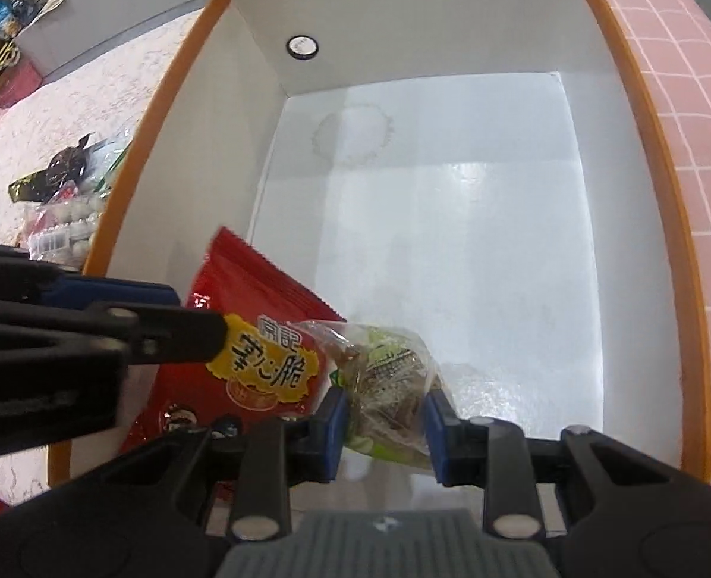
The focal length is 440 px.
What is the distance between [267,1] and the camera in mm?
231

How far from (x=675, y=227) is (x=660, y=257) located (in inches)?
0.64

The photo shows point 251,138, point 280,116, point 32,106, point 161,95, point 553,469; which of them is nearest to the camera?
point 553,469

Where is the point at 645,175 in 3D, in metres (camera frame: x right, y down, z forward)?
(0.096, -0.039, 0.123)

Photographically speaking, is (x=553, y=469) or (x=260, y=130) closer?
(x=553, y=469)

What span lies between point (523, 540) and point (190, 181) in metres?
0.218

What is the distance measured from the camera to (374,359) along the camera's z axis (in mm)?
162

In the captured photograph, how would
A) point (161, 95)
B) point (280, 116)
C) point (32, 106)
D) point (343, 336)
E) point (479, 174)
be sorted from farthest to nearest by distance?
point (32, 106), point (280, 116), point (479, 174), point (161, 95), point (343, 336)

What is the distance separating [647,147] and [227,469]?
0.152 metres

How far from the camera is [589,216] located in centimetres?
21.4

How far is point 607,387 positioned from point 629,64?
142 millimetres

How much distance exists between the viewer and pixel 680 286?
10.0cm

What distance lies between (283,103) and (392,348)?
0.230 meters

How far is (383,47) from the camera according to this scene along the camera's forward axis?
26.5 cm

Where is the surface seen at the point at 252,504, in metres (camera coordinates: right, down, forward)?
(-0.017, 0.034, 0.064)

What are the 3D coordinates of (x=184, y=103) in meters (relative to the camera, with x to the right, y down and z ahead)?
(-0.090, -0.096, 0.207)

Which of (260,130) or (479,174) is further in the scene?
(260,130)

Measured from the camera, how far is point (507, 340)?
20.9 cm

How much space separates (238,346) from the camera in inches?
6.43

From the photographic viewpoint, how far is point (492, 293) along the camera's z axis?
219 millimetres

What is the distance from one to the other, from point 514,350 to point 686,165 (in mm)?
164

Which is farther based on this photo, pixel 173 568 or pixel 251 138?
pixel 251 138

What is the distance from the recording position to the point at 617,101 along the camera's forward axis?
14.2 centimetres
